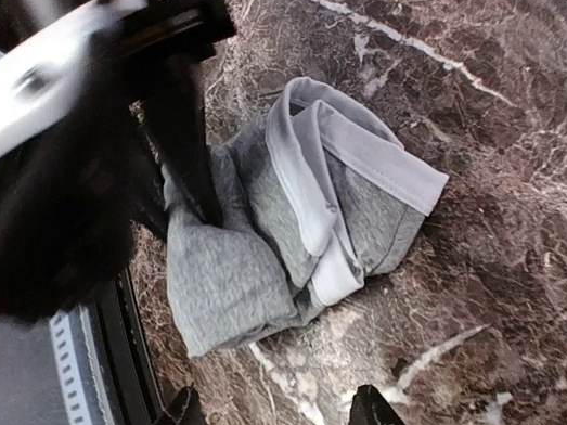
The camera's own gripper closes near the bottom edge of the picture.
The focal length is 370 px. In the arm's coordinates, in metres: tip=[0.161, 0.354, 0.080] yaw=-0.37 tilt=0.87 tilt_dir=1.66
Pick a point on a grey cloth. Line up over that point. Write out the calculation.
Grey cloth: pixel (324, 196)
Going straight down, the gripper lands at: (350, 388)
Error right in the image ≈ 0.002 m
Error up in the image ≈ 0.077 m
Image right, in the arm's axes = (cos(yaw), sin(yaw)) = (cos(-0.37), sin(-0.37)) = (0.932, -0.362)
Image up, in the arm's axes = (-sin(yaw), cos(yaw)) = (0.362, 0.932)
Move = error right × image right + error up × image up = 0.002 × (0.932, -0.362) + 0.077 × (0.362, 0.932) = (0.030, 0.071) m
New position = tip + move = (0.161, 0.354) + (0.030, 0.071) = (0.191, 0.425) m
Length of the move = √(0.030² + 0.071²) = 0.077 m
Lined up before moving (within 0.02 m)? 0.077 ≥ 0.02, so no
